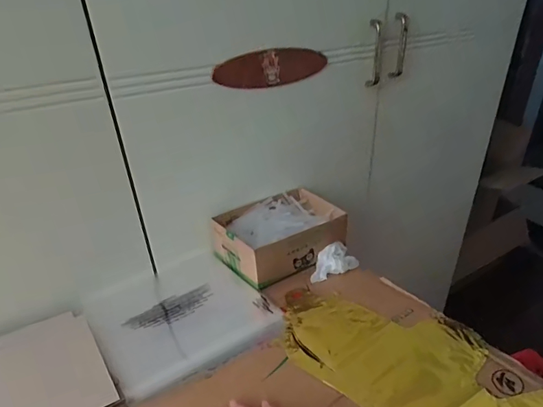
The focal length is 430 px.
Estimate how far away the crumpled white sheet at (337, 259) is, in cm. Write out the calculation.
Opposite edges: (310, 281), (358, 261)
Physical size ≈ 8.3 cm
Size in the image = √((358 − 310)² + (281 − 261)²) = 52 px
Distance from the camera = focal length × physical size ÷ size in the image = 430 × 8.3 ÷ 52 = 68.6 cm
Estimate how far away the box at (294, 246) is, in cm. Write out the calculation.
Opposite edges: (220, 260), (343, 210)
Physical size ≈ 21.5 cm
Size in the image = √((343 − 220)² + (260 − 210)²) = 133 px
Distance from the camera = focal length × physical size ÷ size in the image = 430 × 21.5 ÷ 133 = 69.5 cm
